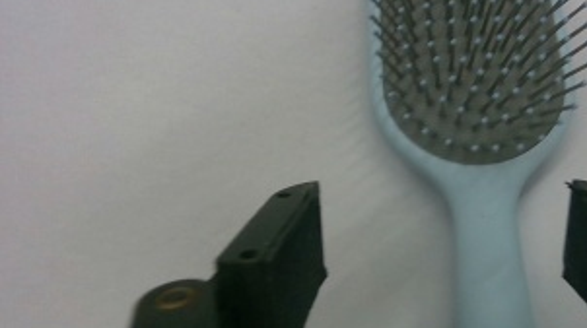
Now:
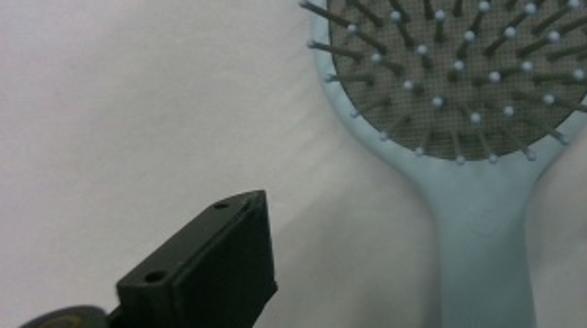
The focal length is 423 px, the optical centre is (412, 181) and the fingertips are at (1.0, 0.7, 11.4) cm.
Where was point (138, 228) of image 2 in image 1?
[217, 224]
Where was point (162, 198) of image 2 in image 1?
[238, 200]
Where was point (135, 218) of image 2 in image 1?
[215, 216]
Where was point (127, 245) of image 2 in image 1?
[206, 239]
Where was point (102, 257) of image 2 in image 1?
[183, 247]
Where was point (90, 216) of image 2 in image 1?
[179, 214]
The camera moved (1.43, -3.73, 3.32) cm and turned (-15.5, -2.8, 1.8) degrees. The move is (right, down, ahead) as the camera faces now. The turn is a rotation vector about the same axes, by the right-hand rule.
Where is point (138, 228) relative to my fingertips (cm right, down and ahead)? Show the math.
In image 1: (217, 224)
Lens distortion: small
Corrected for the turn = (217, 224) rotated by (15.5, 2.8, -1.8) degrees = (240, 115)
Disparity in y = 115 - 228 = -113 px
Pixels from centre = 115 - 181 = -66 px
Depth = (focal length * move down - pixels from centre * move ahead) / disparity = (423 * (-3.73) - (-66) * 3.32) / (-113) = (-1577.79 - (-219.12)) / (-113) = -1358.67 / (-113) = 12.0 cm
Right of the camera = (x - centre x) * depth / focal length = (138 - 412) * 12.0 / 423 = -7.8 cm
Down from the camera = (y - centre y) * depth / focal length = (228 - 181) * 12.0 / 423 = 1.3 cm
From the fingertips = (right, down, depth) - fingertips = (-7.8, 1.3, 12.0) - (1.0, 0.7, 11.4) = (-8.8, 0.6, 0.6) cm
Would the fingertips close on that exact spot? no
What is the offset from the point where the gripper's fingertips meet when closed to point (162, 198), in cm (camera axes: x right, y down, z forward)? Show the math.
In image 1: (238, 200)
Lens distortion: small
Corrected for the turn = (238, 200) rotated by (15.5, 2.8, -1.8) degrees = (257, 90)
Disparity in y = 90 - 198 = -108 px
Pixels from centre = 90 - 181 = -91 px
Depth = (focal length * move down - pixels from centre * move ahead) / disparity = (423 * (-3.73) - (-91) * 3.32) / (-108) = (-1577.79 - (-302.12)) / (-108) = -1275.67 / (-108) = 11.8 cm
Right of the camera = (x - centre x) * depth / focal length = (162 - 412) * 11.8 / 423 = -7.0 cm
Down from the camera = (y - centre y) * depth / focal length = (198 - 181) * 11.8 / 423 = 0.5 cm
From the fingertips = (right, down, depth) - fingertips = (-7.0, 0.5, 11.8) - (1.0, 0.7, 11.4) = (-8.0, -0.2, 0.4) cm
Would the fingertips close on that exact spot? no
